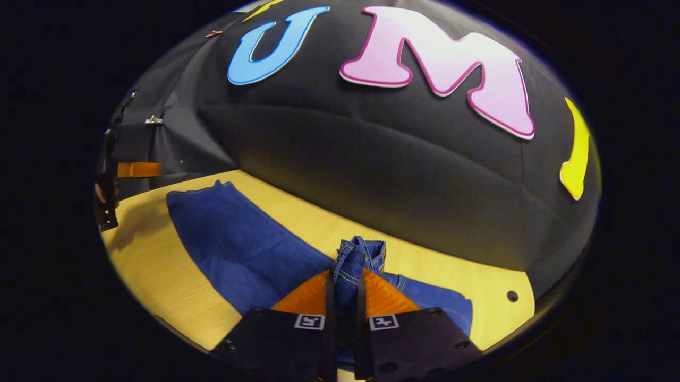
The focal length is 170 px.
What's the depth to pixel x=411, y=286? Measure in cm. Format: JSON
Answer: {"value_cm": 22}
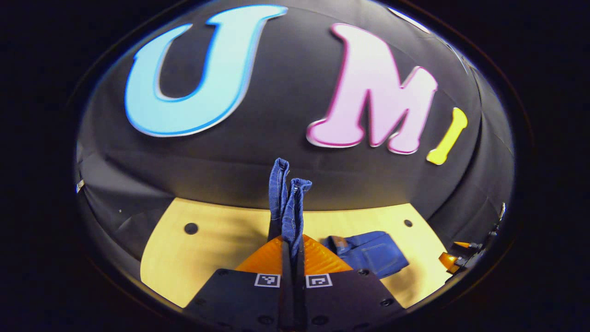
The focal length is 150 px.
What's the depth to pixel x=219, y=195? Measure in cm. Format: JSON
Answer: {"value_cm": 40}
